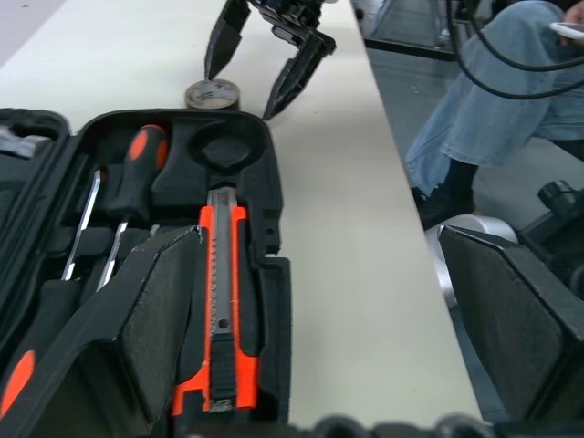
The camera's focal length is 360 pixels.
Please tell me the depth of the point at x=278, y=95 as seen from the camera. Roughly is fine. around 12 inches
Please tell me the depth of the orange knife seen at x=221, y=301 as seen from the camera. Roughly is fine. around 7 inches
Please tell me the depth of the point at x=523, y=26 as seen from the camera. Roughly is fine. around 30 inches
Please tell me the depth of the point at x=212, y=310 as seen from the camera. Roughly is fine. around 7 inches
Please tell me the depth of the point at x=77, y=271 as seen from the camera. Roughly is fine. around 8 inches
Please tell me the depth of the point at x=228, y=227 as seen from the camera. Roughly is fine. around 9 inches
